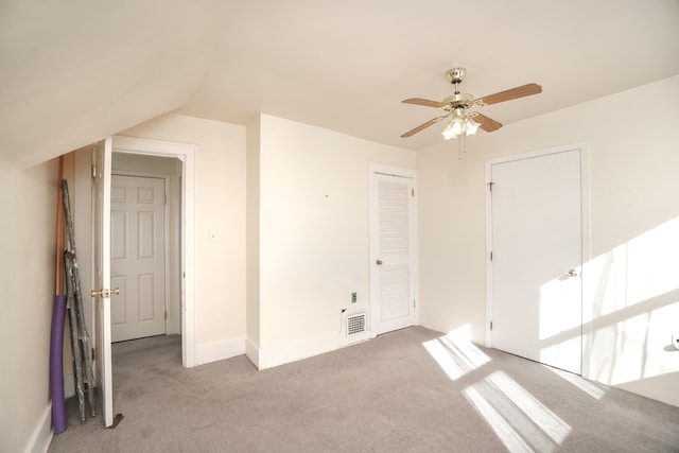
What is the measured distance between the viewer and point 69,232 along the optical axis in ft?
7.06

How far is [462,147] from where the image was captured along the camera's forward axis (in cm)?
348

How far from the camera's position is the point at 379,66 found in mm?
1977

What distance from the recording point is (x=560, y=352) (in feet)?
8.94

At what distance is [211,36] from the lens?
64.7 inches

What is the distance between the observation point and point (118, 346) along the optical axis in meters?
3.28

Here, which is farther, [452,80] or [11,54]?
[452,80]

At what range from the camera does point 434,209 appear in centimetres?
381

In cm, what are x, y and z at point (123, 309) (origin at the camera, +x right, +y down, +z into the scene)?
(-252, 97, 346)

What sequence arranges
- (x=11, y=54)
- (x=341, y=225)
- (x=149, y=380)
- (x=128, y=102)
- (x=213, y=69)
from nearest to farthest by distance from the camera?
(x=11, y=54), (x=128, y=102), (x=213, y=69), (x=149, y=380), (x=341, y=225)

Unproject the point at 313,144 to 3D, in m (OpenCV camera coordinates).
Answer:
(-0.27, -0.85, 3.10)

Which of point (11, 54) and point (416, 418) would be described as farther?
point (416, 418)

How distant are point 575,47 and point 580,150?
116 cm

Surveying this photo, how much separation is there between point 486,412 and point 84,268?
3252 mm

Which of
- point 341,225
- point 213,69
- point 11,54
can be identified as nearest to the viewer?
point 11,54

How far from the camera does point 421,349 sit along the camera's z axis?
321 centimetres

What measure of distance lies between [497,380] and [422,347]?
85cm

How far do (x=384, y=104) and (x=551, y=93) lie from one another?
4.37 ft

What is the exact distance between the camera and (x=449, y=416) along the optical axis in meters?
2.05

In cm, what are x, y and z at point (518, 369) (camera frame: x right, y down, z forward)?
(164, 131, 272)

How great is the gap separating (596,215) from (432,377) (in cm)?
198

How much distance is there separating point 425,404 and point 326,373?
0.89m

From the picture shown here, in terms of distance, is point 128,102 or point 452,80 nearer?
point 128,102
